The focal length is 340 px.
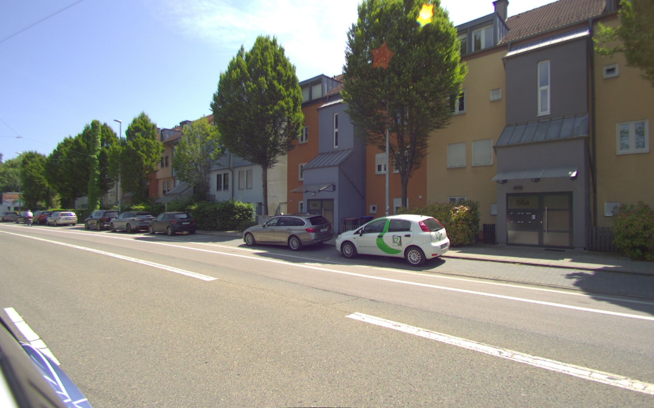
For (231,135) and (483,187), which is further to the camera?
(231,135)

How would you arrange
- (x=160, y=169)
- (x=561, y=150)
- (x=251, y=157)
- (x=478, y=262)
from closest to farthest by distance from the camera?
(x=478, y=262) < (x=561, y=150) < (x=251, y=157) < (x=160, y=169)

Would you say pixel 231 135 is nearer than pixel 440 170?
No

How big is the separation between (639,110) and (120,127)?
38.0 metres

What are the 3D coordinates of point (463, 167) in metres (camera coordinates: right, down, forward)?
(7.23, -1.74, 17.31)

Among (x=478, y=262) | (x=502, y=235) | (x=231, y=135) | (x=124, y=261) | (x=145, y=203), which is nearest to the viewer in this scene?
(x=124, y=261)

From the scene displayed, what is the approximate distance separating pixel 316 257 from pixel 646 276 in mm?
9290

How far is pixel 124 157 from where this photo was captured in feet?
108

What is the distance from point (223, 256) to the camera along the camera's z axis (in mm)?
12107

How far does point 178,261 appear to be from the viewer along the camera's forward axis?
981 cm

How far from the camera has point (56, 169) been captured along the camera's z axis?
141 ft

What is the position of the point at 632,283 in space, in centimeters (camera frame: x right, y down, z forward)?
(712, 180, 779)

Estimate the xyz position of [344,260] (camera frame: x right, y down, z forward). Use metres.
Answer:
(0.79, 1.99, 12.02)

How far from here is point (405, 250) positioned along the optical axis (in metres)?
10.6

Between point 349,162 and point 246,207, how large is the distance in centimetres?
885

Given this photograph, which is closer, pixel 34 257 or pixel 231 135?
pixel 34 257

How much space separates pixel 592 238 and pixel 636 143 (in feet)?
14.7

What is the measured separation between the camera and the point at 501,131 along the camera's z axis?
1611 cm

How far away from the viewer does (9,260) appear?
10028mm

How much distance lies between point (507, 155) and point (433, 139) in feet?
16.7

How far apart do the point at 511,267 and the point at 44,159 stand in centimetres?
6240

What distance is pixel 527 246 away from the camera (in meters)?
13.1

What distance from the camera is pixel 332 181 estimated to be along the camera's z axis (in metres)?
19.8
